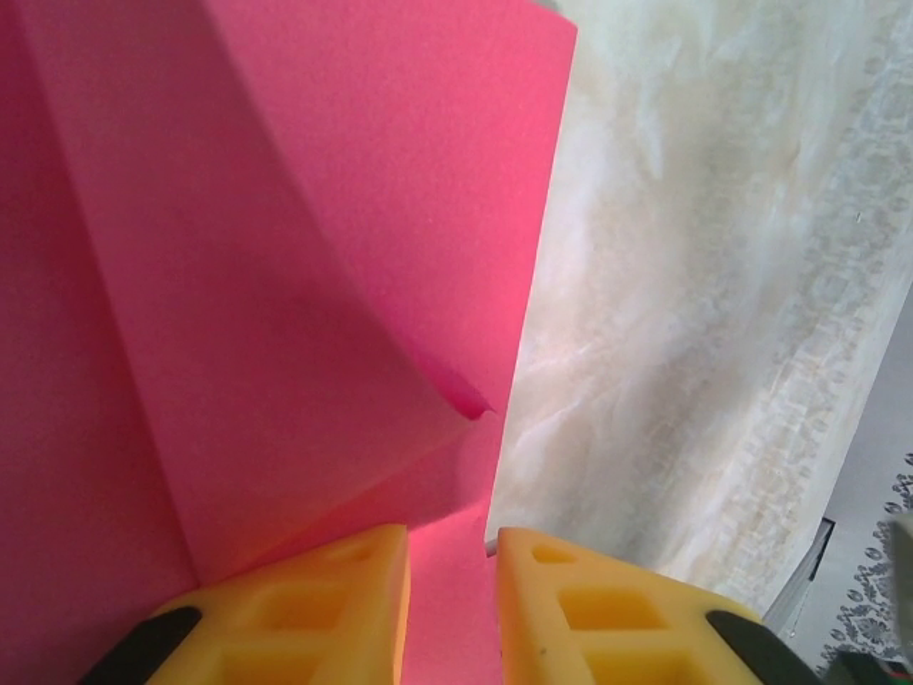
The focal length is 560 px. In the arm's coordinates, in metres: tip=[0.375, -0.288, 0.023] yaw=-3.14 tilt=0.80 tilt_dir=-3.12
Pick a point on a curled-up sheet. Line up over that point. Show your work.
Curled-up sheet: at (274, 206)
Going straight down, the gripper lands at: (432, 537)
Error right in the picture ≈ -0.020 m
Error up in the picture ≈ 0.059 m
Picture right, in the arm's axes = (cos(yaw), sin(yaw)) = (cos(-3.14), sin(-3.14)) = (-1.000, -0.002)
Picture up, in the arm's axes = (-sin(yaw), cos(yaw)) = (0.002, -1.000)
Move = error right × picture right + error up × picture up = -0.020 × (-1.000, -0.002) + 0.059 × (0.002, -1.000) = (0.020, -0.059) m
Goal = tip + move = (0.375, -0.288) + (0.020, -0.059) = (0.395, -0.347) m
Length of the move = √(0.020² + (-0.059)²) = 0.062 m
Lined up already (within 0.02 m)? 0.062 ≥ 0.02, so no
